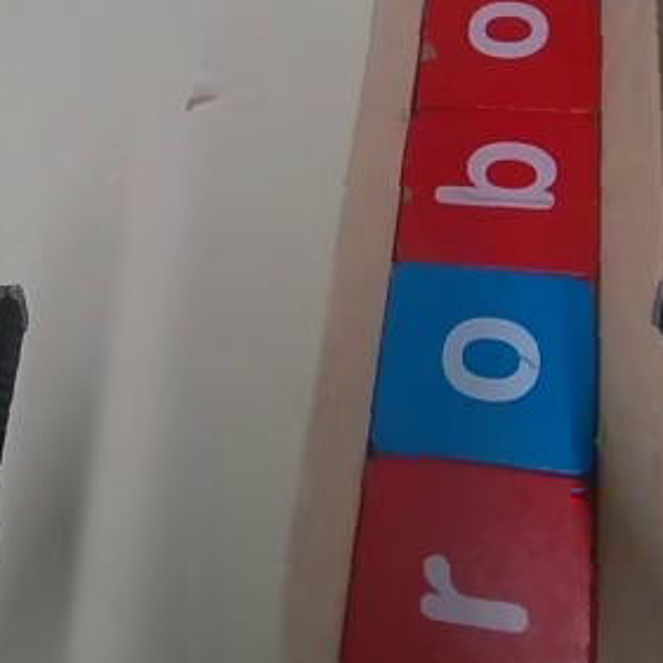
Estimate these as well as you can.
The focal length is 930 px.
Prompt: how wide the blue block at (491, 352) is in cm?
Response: 2.9 cm.

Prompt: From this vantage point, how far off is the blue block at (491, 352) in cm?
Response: 12.5 cm.

